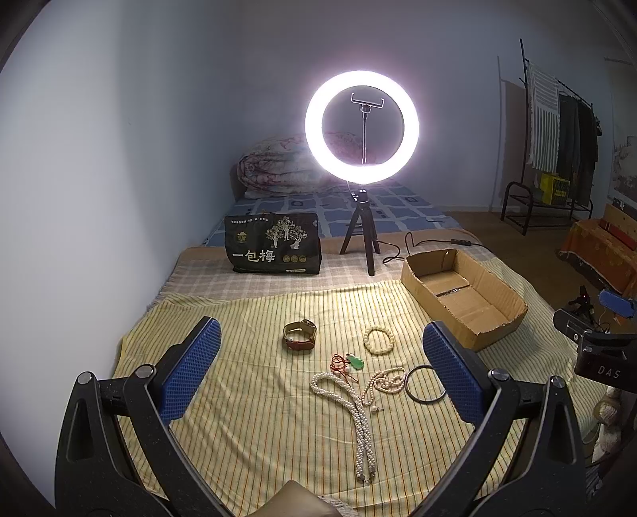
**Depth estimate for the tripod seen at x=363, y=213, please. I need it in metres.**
0.579

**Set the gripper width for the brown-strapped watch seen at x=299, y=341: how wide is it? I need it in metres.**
0.059

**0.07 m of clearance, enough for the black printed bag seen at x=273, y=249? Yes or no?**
No.

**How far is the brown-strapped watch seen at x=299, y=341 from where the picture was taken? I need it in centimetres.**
38.9

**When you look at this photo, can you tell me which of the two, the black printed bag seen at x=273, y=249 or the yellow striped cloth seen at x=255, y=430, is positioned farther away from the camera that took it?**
black printed bag

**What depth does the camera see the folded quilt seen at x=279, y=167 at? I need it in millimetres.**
1238

